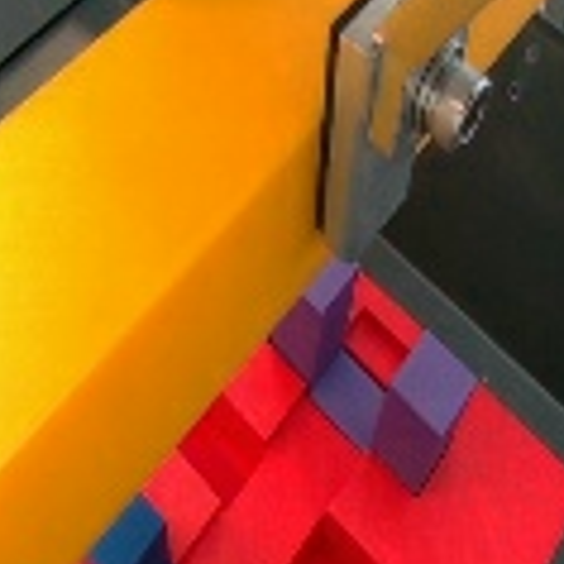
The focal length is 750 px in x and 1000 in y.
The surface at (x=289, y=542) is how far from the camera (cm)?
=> 37.9
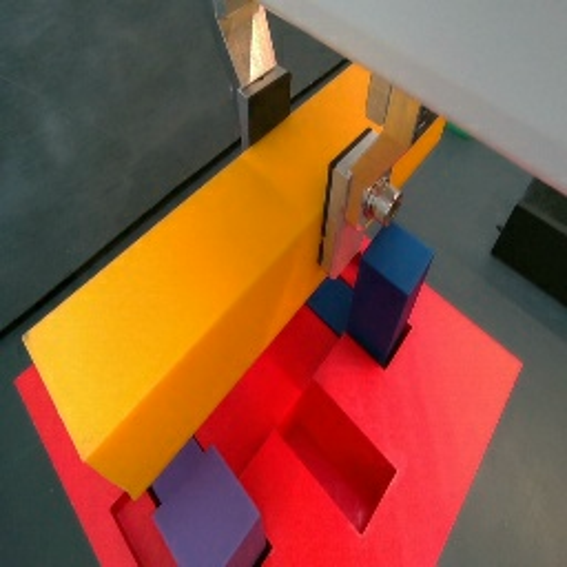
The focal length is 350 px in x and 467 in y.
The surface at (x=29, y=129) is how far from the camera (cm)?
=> 29.8
